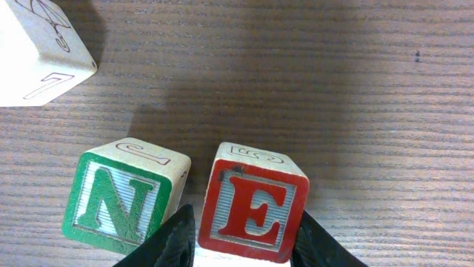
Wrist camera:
### how far from the cube at (x=259, y=182) are the gripper tips right now
Round it.
1 inch

